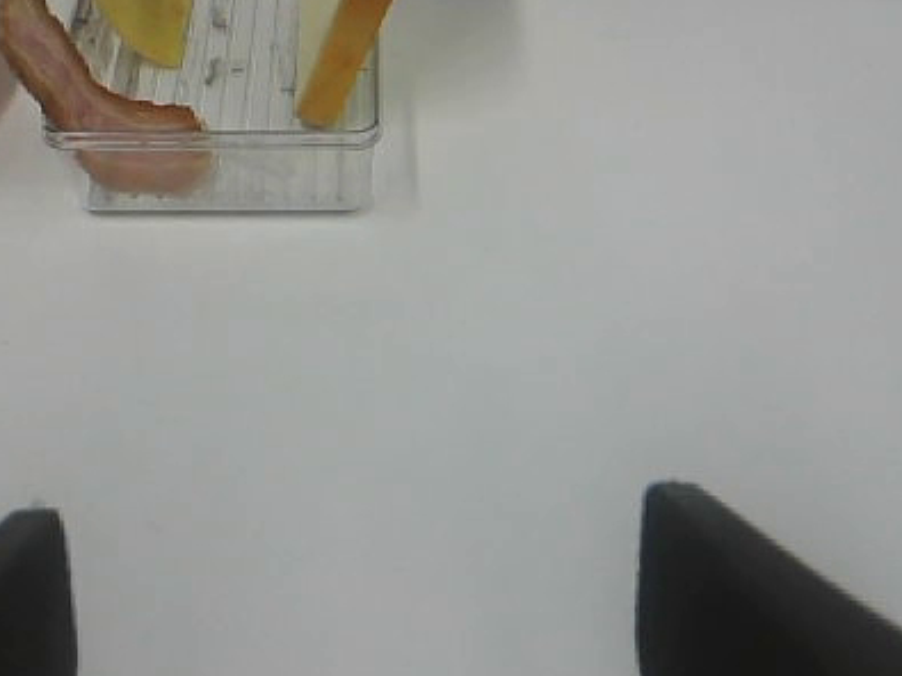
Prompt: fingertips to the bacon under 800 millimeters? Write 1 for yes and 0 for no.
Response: 1

